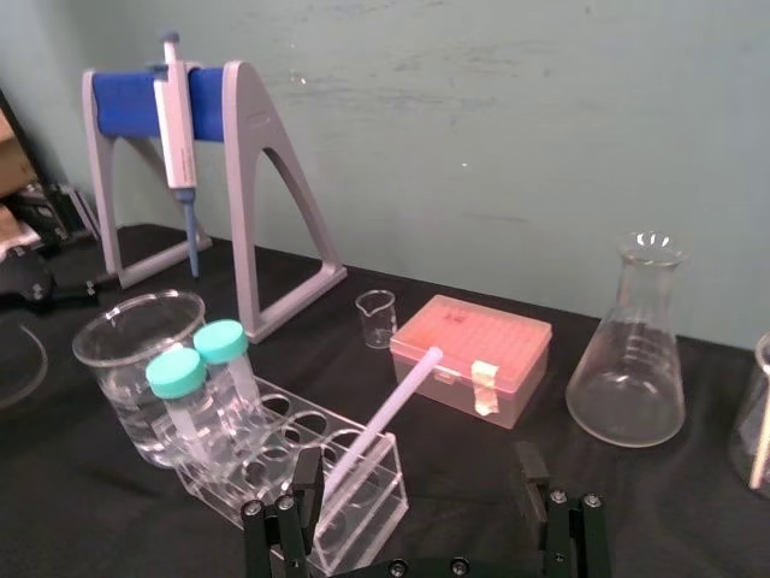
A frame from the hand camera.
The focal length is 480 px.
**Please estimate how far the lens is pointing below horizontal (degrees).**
31

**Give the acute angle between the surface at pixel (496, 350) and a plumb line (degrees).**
87

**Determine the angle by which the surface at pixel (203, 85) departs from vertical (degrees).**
13

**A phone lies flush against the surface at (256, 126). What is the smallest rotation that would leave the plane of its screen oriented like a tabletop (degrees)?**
89

